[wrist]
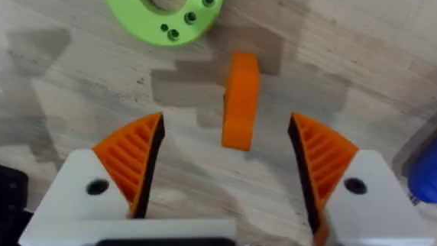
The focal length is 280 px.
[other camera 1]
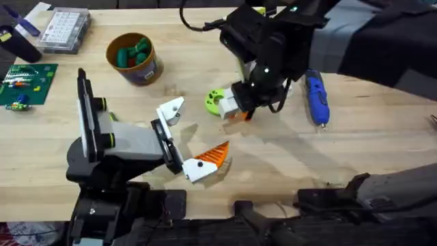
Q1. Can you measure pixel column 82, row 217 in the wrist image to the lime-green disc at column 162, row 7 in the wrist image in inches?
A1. 7.1

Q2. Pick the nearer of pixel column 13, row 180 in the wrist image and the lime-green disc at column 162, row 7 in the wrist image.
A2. lime-green disc at column 162, row 7 in the wrist image

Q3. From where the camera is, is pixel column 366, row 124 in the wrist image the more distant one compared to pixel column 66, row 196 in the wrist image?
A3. yes

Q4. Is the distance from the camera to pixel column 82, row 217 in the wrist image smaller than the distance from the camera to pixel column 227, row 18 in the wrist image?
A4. yes

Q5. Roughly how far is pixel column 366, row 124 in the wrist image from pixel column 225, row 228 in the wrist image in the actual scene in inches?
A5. 9.3

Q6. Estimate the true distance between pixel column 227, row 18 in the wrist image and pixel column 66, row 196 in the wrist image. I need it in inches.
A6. 7.1

